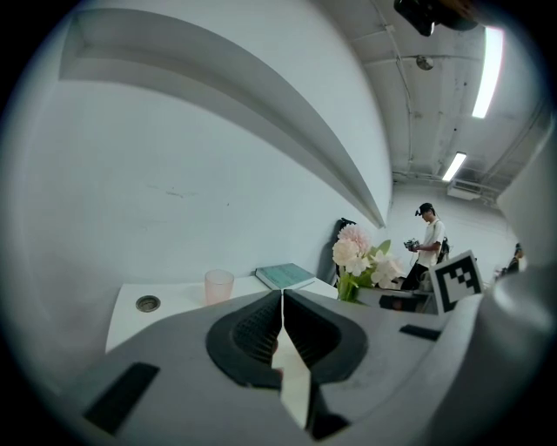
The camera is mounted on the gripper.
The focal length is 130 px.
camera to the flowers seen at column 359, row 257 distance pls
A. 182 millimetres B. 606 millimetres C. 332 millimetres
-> A
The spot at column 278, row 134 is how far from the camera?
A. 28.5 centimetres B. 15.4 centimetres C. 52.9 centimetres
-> C
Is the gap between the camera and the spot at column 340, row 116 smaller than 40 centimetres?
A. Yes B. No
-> B
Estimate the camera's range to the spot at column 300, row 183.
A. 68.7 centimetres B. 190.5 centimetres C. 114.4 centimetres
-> A
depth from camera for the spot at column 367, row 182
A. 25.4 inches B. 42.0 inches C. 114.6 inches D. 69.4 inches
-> B
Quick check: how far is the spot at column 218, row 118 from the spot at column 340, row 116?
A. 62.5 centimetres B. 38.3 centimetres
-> A
